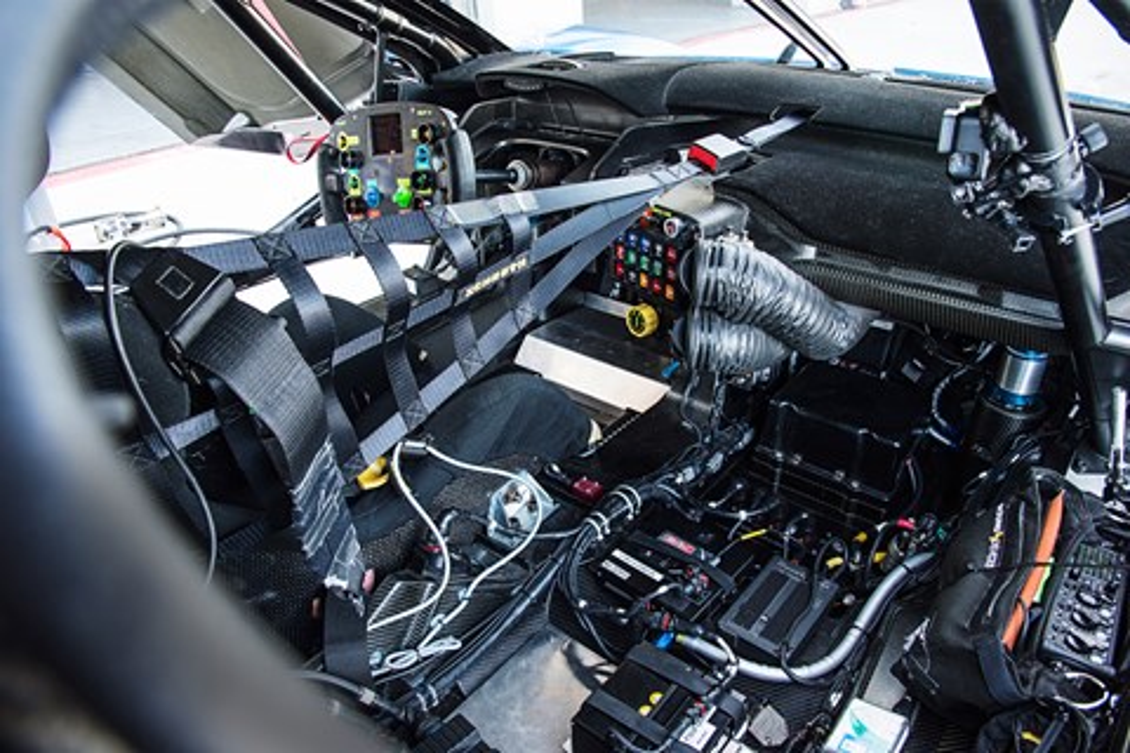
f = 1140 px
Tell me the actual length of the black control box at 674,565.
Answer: 0.20 meters
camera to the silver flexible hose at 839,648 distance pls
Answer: 1.32 meters
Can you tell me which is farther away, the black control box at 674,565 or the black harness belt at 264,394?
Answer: the black control box
